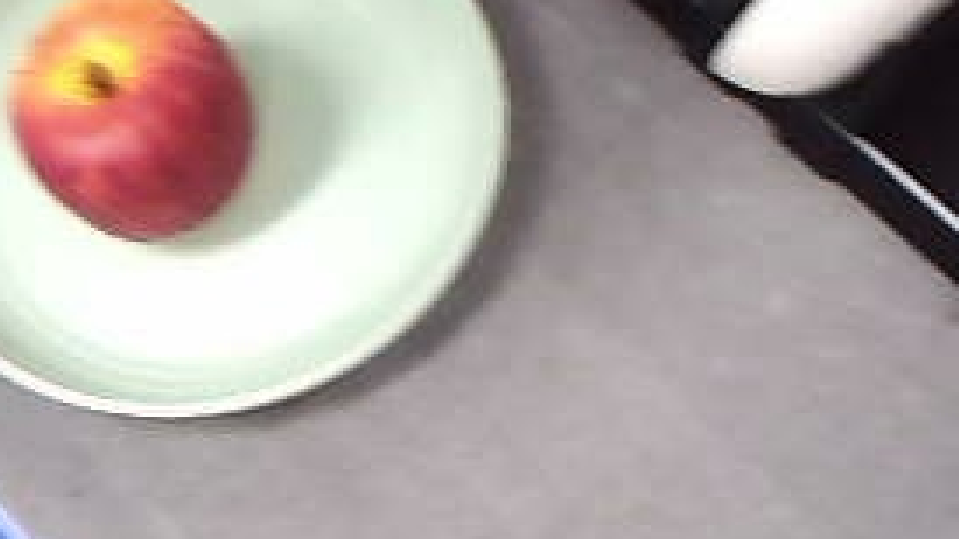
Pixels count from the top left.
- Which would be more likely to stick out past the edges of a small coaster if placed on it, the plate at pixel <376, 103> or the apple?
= the plate
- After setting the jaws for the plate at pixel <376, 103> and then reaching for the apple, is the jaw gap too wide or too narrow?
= too wide
